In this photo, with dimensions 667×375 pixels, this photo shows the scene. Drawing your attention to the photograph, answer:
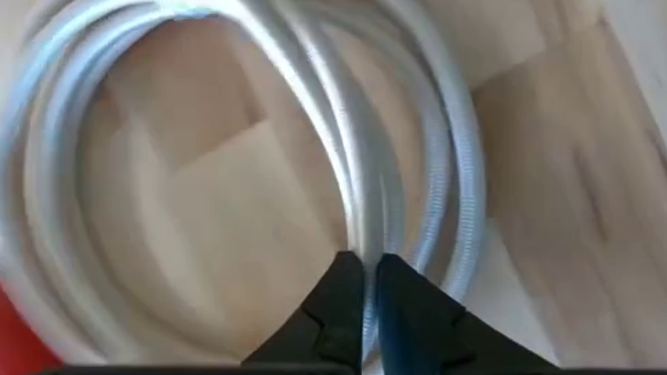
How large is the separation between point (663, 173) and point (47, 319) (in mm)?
178

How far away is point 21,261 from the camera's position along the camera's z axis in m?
0.140

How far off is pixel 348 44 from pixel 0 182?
11.8cm

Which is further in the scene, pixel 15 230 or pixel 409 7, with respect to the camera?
pixel 15 230

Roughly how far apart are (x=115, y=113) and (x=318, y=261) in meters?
0.082

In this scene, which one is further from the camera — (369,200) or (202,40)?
(202,40)

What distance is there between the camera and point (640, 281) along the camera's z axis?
0.111m

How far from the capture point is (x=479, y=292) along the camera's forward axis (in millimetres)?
122

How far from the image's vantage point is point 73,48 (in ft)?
0.440

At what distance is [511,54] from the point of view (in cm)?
11.2

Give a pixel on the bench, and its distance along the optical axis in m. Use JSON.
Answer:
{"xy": [660, 160], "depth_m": 0.106}

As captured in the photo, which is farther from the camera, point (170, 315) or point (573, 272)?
point (170, 315)

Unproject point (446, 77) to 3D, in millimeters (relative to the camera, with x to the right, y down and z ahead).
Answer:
(28, -28, 114)

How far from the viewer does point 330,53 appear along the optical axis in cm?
11.2

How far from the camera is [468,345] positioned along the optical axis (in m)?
0.063

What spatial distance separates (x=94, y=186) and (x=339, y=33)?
0.315 ft

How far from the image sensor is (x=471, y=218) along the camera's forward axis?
11.5cm

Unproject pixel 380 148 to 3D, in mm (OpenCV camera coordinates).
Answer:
(12, -10, 114)
